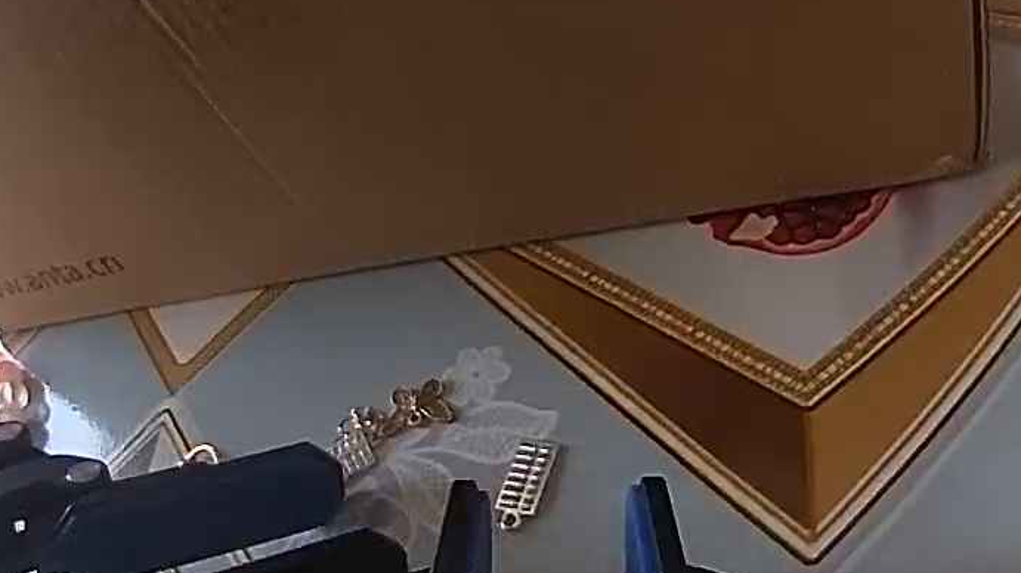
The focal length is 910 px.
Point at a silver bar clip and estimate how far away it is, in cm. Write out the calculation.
Location: (528, 483)
Edges: (505, 532), (544, 438)
Span in the image = sqrt((544 - 505)^2 + (532 - 438)^2) = 102 px
Physical span ≈ 1.8 cm
Depth = focal length * physical span / span in the image = 910 * 1.8 / 102 = 16.1 cm
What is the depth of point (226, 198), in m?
0.18
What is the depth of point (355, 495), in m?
0.17
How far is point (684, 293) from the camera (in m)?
0.17
